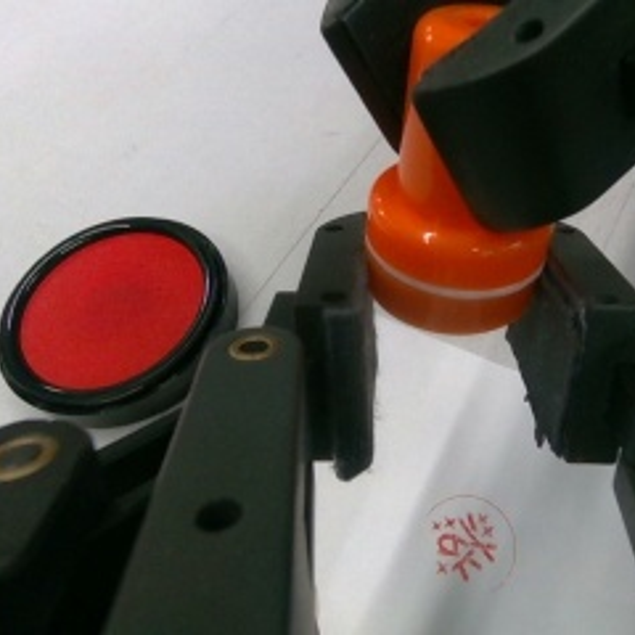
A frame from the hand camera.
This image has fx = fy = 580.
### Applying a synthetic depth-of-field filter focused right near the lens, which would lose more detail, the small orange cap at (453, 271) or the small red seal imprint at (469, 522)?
The small red seal imprint

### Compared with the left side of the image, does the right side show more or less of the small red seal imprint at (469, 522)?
More

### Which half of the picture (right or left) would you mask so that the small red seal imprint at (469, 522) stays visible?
Left

